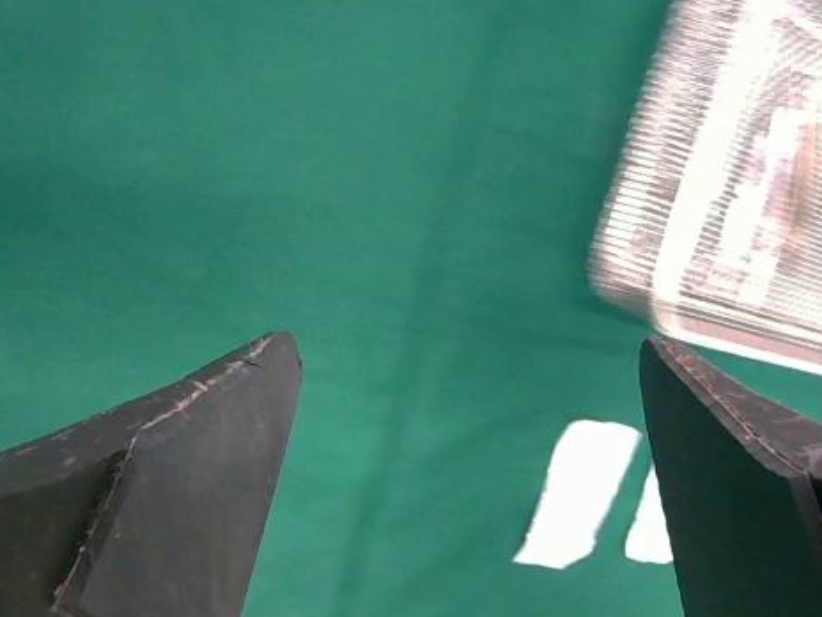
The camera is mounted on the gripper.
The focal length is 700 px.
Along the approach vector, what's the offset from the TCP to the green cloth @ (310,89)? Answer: Close to 19.1 cm.
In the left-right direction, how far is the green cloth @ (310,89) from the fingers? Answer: 8.1 cm left, more or less.
